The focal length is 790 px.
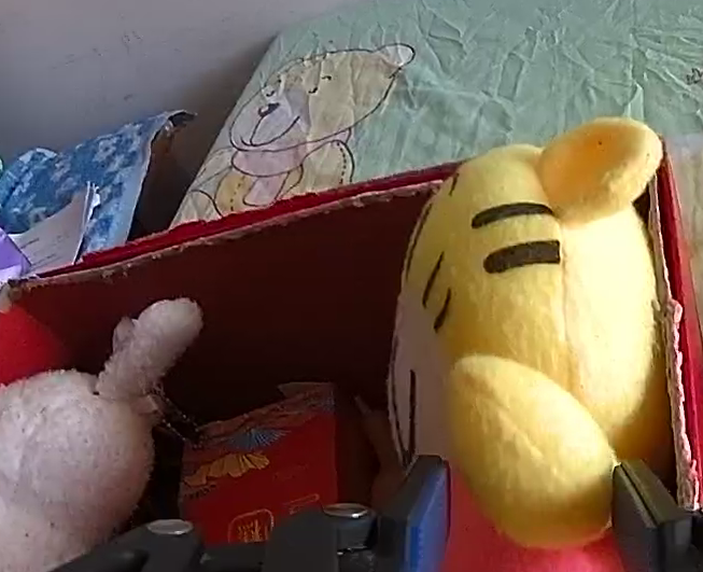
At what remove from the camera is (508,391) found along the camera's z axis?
5.43 inches

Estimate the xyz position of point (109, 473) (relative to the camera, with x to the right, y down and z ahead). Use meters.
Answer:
(-0.097, 0.072, 0.298)

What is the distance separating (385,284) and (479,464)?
0.168 metres

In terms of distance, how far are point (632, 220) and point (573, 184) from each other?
0.019 metres

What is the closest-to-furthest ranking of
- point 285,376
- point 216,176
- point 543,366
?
point 543,366 < point 285,376 < point 216,176

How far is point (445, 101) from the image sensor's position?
1.777 feet

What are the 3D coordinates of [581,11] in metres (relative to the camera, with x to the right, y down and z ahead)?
(0.165, -0.206, 0.552)

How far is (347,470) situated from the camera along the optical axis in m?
0.317

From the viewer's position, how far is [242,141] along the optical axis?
62.9 centimetres

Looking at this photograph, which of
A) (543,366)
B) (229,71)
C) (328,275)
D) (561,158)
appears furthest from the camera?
(229,71)

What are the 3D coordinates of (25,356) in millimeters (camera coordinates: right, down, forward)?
(-159, 33, 361)

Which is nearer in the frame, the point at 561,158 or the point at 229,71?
the point at 561,158

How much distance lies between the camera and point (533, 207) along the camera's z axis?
0.186 m

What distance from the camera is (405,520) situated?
0.106 meters

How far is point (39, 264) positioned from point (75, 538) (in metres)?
0.437

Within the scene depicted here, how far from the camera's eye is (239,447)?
341mm

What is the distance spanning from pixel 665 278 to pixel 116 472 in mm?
218

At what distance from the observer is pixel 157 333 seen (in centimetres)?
30.1

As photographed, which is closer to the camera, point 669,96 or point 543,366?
point 543,366

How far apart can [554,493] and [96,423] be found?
0.704 ft

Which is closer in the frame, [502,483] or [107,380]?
[502,483]

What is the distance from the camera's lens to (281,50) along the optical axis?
0.718 meters

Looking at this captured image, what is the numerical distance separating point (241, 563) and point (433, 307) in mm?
112
